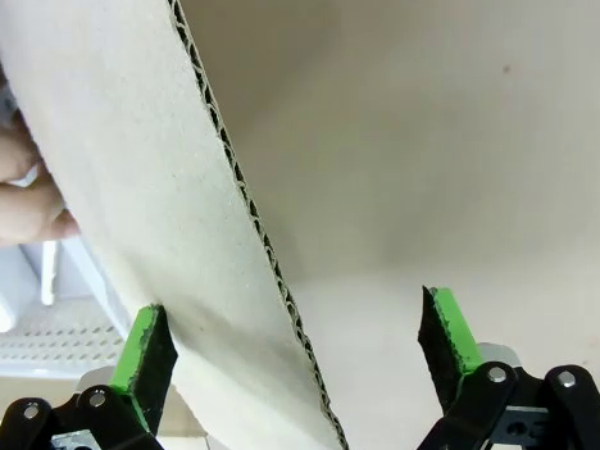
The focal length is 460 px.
In this picture, how far from the camera is the spot at <363, 395>? Answer in cm.
35.6 centimeters

how much farther is the spot at <590, 19> compared to the spot at <150, 330>
Answer in cm.
5.7 centimeters

From the spot at <391, 35>, how far is the spot at <216, 341>? Answer in cm.
16.4 centimeters

